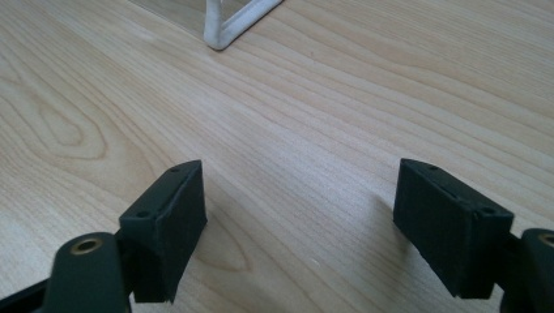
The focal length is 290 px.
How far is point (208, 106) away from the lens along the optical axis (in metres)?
0.13

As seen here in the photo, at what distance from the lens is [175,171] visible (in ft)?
0.27

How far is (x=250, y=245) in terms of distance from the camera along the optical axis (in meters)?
0.10

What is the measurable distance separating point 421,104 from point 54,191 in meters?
0.16

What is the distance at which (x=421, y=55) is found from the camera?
15.0 centimetres

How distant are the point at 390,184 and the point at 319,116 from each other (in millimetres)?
42

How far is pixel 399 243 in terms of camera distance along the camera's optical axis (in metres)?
0.10

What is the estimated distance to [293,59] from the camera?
0.15 metres

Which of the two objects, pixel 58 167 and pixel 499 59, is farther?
pixel 499 59

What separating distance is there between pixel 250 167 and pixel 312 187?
0.087ft

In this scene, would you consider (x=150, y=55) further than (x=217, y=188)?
Yes

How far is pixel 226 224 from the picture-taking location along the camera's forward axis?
0.343ft

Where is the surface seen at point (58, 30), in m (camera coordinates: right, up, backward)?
(-0.123, 0.071, -0.159)

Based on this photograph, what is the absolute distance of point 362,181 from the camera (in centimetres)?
11.3

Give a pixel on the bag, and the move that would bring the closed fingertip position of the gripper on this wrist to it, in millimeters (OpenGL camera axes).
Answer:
(225, 30), offset (-36, 73, -38)

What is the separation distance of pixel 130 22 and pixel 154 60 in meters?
0.04

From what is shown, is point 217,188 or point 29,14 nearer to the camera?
point 217,188

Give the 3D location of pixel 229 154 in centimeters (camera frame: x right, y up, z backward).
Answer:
(-2.0, 0.1, -11.9)
